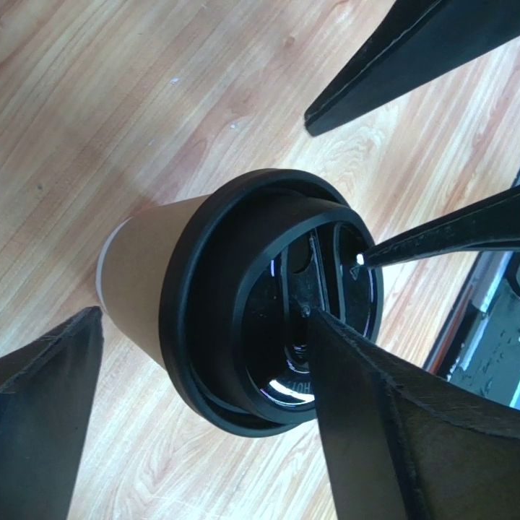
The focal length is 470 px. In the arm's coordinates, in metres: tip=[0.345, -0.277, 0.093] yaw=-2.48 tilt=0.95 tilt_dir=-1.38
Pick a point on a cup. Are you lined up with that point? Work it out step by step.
Cup: at (141, 271)
Where the gripper would land, going straight down: (203, 324)
Gap right in the picture ≈ -0.011 m
Gap up in the picture ≈ 0.015 m
Picture right, in the arm's axes = (cos(yaw), sin(yaw)) = (cos(-2.48), sin(-2.48)) = (-0.789, -0.614)
Picture up, in the arm's axes = (-sin(yaw), cos(yaw)) = (0.614, -0.789)
Move = gap right · picture right + gap up · picture up = -0.011 · (-0.789, -0.614) + 0.015 · (0.614, -0.789) = (0.018, -0.005) m
Target = tip + move = (0.345, -0.277) + (0.018, -0.005) = (0.363, -0.282) m
Distance to move = √(0.018² + (-0.005)²) = 0.019 m
Lined up (within 0.02 m)? 0.019 < 0.02, so yes
